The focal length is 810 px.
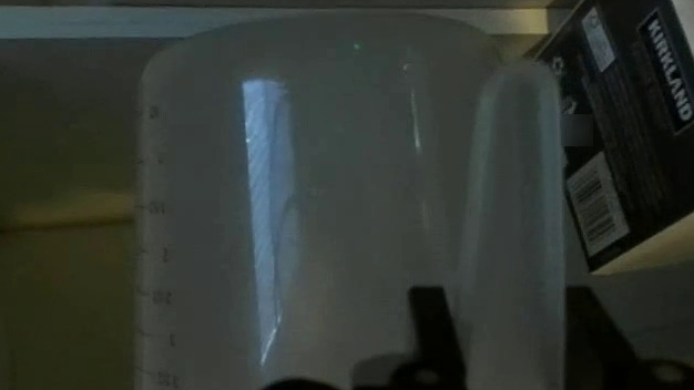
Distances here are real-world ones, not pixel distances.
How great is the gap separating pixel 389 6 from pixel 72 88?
0.472ft

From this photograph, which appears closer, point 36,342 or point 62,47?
point 62,47

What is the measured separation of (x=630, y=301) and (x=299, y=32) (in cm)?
69.8

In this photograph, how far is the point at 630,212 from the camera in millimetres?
344

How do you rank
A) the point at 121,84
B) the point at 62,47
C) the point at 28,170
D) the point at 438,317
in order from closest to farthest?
the point at 438,317
the point at 62,47
the point at 121,84
the point at 28,170

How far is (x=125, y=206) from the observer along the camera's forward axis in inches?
24.65

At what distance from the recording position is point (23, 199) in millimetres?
557

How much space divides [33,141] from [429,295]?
0.328 m

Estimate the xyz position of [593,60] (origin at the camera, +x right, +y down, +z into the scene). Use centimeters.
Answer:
(10.8, -5.9, 35.7)

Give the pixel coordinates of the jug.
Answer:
[320,193]

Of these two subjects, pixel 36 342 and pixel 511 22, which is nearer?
pixel 511 22

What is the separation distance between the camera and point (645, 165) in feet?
1.090

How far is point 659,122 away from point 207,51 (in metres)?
0.195

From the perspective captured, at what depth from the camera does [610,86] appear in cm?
34.9

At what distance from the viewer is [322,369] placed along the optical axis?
0.608 ft

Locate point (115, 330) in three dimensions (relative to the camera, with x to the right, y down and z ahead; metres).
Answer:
(-0.189, 0.112, 0.665)

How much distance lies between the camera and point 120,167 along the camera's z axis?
513 mm

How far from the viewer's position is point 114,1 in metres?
0.317
